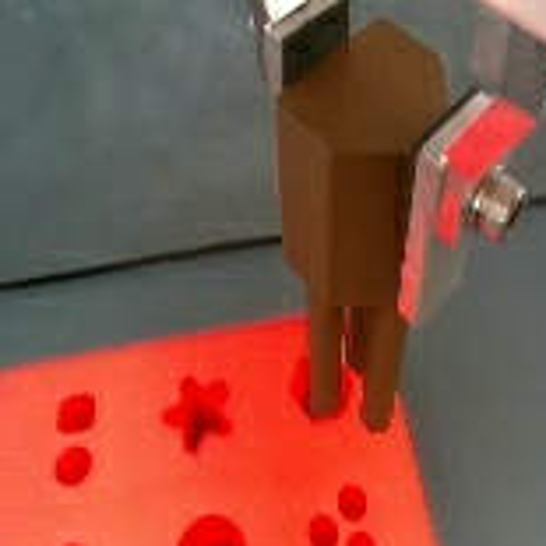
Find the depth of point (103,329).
Approx. 0.410 m

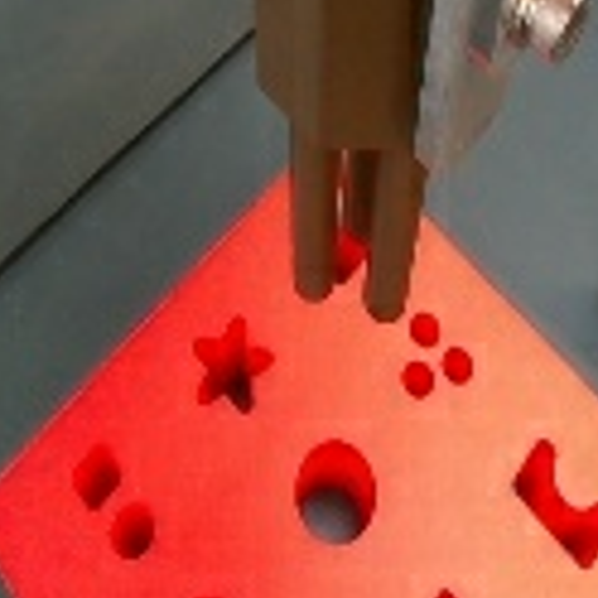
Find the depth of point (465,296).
Approx. 0.374 m

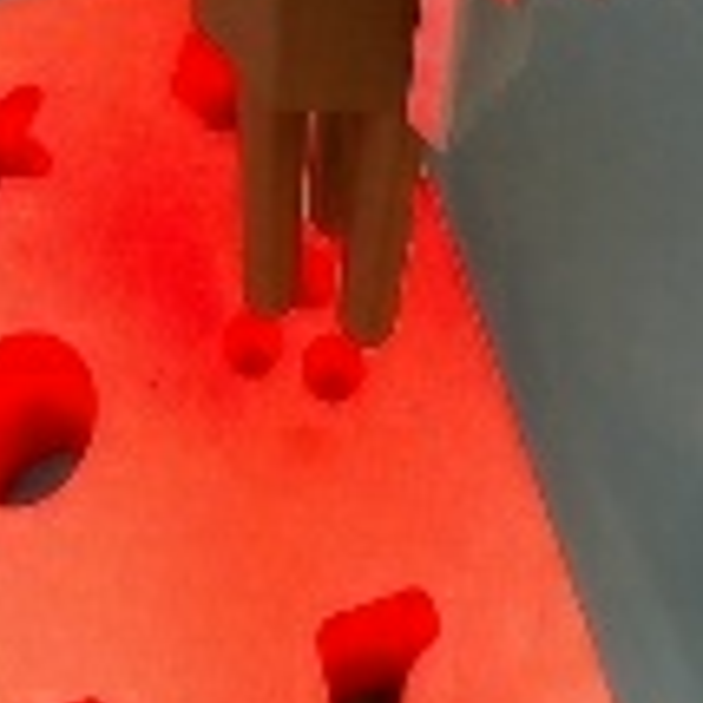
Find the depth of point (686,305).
Approx. 0.325 m

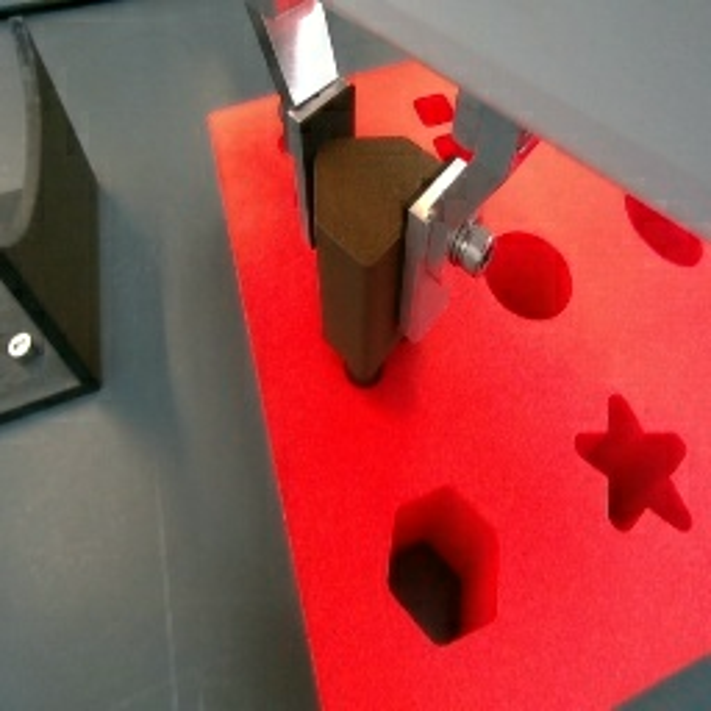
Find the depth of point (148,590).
Approx. 0.170 m

